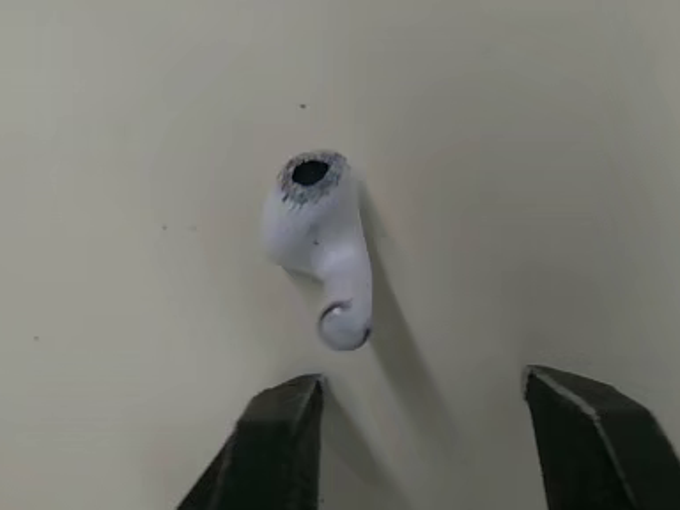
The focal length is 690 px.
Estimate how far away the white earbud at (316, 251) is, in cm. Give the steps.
True size ≈ 2.6 cm
Edges: (302, 155), (330, 346)
Apparent size = √((330 − 302)² + (346 − 155)²) = 193 px
Distance = focal length × true size / apparent size = 690 × 2.6 / 193 = 9.3 cm
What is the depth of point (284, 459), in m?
0.073
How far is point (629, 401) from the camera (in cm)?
8.0
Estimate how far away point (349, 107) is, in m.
0.098
